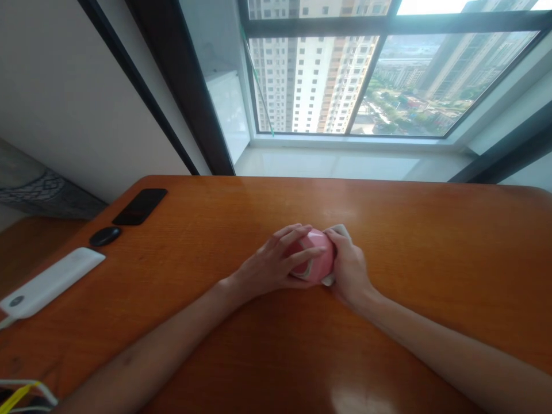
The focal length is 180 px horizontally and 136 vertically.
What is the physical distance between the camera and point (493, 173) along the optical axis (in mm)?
597

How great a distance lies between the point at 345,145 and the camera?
1868 mm

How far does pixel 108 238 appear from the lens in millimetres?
431

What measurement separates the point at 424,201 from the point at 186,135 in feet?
2.353

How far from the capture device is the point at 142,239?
42.9 cm

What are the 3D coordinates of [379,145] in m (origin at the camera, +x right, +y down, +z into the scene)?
(1.118, -0.868, 1.887)

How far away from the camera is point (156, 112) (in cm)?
40.6

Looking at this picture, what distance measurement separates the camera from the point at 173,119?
1.482 feet

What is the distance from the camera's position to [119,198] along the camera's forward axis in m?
0.541

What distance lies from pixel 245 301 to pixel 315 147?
79.50 inches

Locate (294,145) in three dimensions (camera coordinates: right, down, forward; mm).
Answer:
(208, -906, 1968)

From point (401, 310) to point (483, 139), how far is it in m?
2.433

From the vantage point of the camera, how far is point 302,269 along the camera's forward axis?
28.0cm

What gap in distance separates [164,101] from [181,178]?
282 mm

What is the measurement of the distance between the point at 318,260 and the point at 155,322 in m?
0.319

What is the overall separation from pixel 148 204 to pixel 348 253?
1.787 ft

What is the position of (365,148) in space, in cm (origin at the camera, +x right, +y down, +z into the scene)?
(97.1, -82.9, 189.8)

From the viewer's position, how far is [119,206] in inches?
20.14
